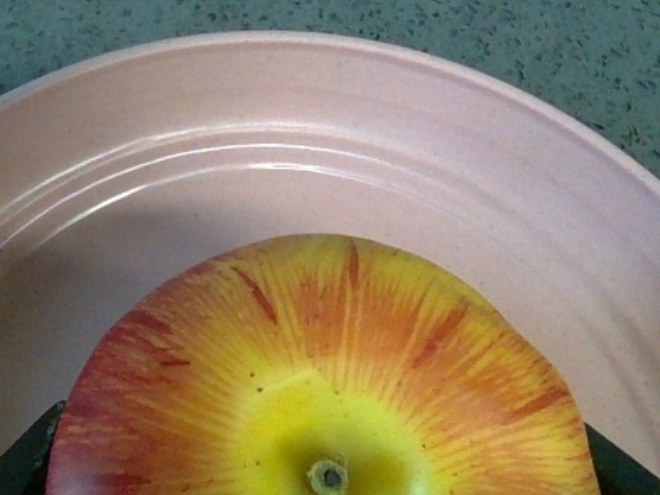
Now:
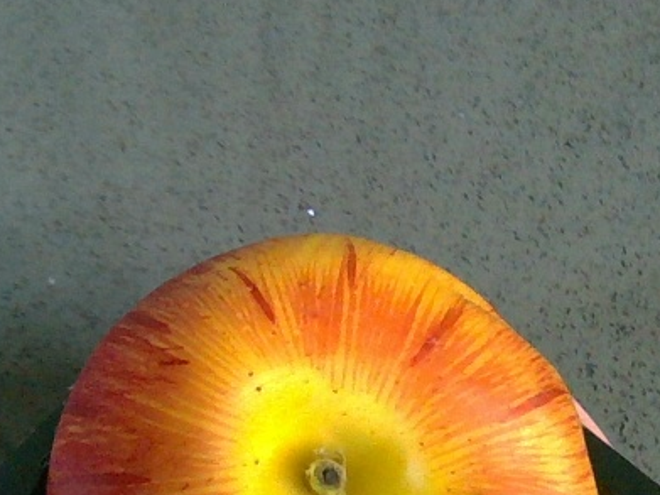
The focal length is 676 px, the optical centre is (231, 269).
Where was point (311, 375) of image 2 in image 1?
moved
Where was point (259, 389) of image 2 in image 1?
moved
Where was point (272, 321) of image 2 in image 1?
moved
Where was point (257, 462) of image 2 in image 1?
moved
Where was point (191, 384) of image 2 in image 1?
moved
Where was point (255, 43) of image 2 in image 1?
out of view
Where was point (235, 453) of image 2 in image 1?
moved
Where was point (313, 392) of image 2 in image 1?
moved
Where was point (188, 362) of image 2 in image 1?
moved
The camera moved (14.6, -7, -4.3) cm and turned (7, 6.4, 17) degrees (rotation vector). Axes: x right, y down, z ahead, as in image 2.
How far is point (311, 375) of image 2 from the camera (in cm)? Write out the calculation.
In image 1: it moved, so can't triangulate
Estimated depth ~ 7.3 cm
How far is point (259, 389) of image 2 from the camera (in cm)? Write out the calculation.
In image 1: it moved, so can't triangulate
Estimated depth ~ 7.2 cm
